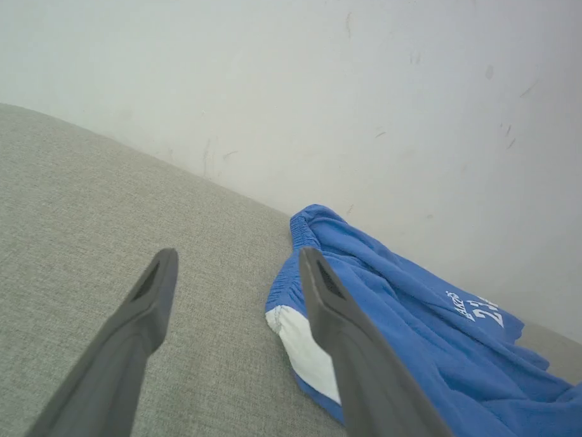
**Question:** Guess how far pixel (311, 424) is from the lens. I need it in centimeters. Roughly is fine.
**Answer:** 18 cm

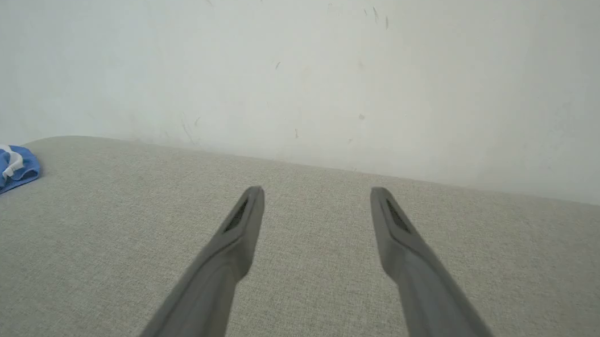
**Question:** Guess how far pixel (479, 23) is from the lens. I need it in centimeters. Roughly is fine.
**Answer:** 35 cm

